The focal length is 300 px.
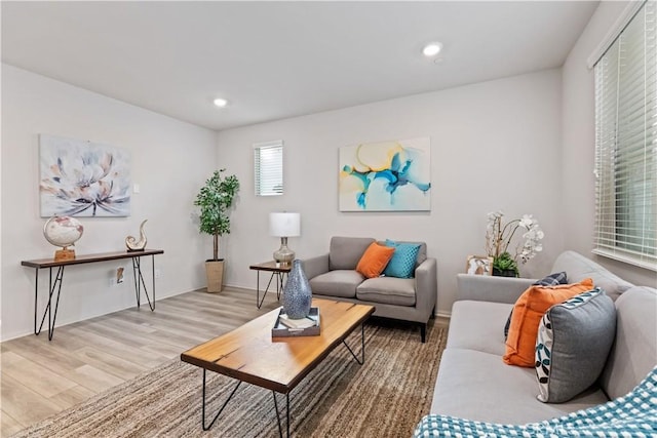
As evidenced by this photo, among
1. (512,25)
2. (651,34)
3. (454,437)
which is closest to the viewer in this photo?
(454,437)

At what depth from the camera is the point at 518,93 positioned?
9.70 ft

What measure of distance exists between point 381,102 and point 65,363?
12.7ft

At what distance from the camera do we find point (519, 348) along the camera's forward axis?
4.20 feet

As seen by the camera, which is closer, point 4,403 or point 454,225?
point 4,403

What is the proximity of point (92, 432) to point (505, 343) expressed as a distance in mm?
2127

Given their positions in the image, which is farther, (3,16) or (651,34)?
(3,16)

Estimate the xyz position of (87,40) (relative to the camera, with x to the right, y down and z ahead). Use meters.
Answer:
(-1.89, -1.40, 2.34)

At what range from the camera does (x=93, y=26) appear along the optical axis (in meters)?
2.16

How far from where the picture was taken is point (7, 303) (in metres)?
2.71

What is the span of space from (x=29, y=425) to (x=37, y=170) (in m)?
2.38

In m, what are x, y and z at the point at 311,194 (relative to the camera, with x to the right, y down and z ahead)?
(-0.23, -0.34, 4.06)

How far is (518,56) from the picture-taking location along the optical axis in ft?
8.55

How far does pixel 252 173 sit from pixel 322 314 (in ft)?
9.93

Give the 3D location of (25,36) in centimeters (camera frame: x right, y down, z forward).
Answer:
(-233, -140, 229)

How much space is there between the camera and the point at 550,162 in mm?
2848

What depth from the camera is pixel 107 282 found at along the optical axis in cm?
346

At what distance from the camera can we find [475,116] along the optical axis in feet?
10.3

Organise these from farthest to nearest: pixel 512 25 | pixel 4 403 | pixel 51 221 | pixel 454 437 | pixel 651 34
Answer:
pixel 51 221
pixel 512 25
pixel 4 403
pixel 651 34
pixel 454 437

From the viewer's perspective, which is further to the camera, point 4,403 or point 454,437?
point 4,403

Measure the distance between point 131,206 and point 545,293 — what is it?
4179mm

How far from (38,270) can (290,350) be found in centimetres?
299

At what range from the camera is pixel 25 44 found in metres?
2.39
